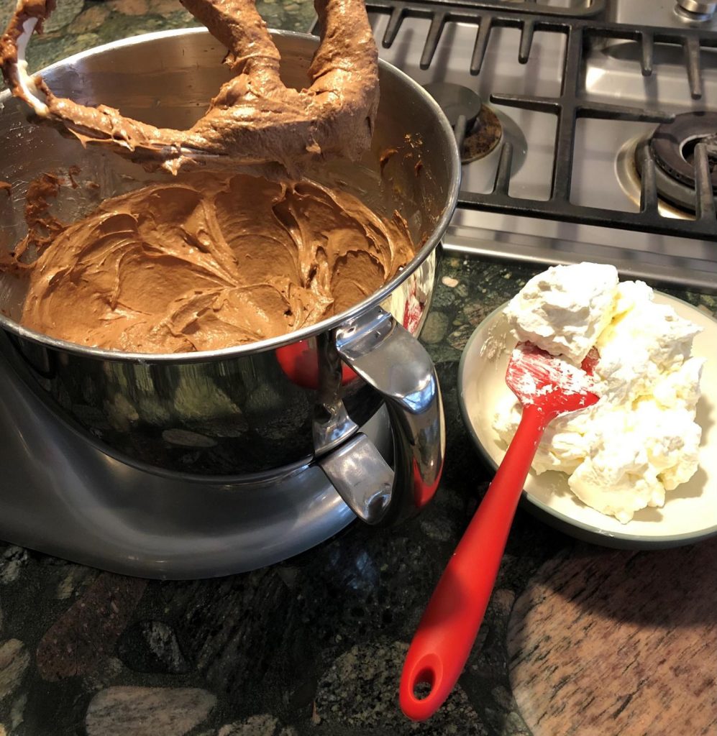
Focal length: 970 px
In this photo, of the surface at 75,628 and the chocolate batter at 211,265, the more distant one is the chocolate batter at 211,265.
